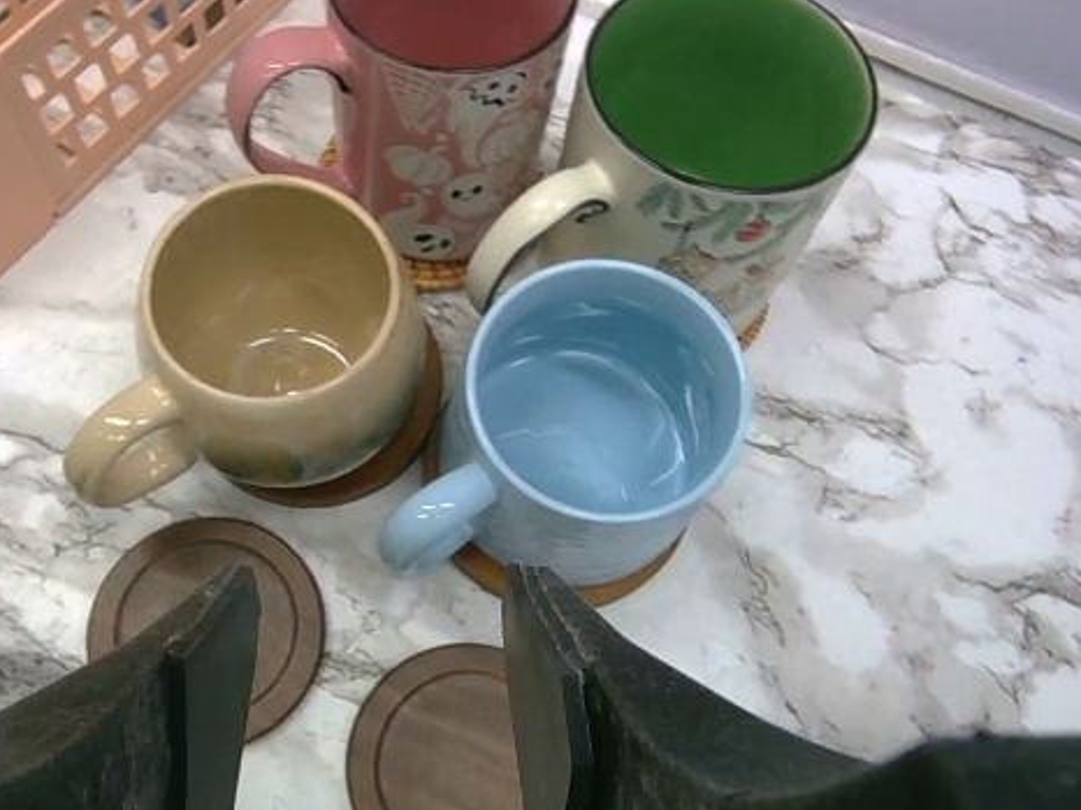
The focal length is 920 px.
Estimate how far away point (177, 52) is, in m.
0.423
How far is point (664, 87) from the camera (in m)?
0.355
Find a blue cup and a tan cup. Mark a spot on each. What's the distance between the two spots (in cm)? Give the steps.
Blue cup: at (606, 407), depth ≈ 37.2 cm
Tan cup: at (281, 326), depth ≈ 36.7 cm
Difference in the image plane ≈ 13.5 cm
Depth difference = 37.2 - 36.7 = 0.5 cm
Straight-line distance = √(difference in the image plane² + depth difference²) = √(13.5² + 0.5²) = 13.5 cm
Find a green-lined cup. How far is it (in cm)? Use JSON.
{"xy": [729, 82], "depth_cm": 35.3}
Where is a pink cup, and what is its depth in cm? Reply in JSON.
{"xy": [446, 24], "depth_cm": 34.1}
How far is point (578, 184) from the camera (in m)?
0.309
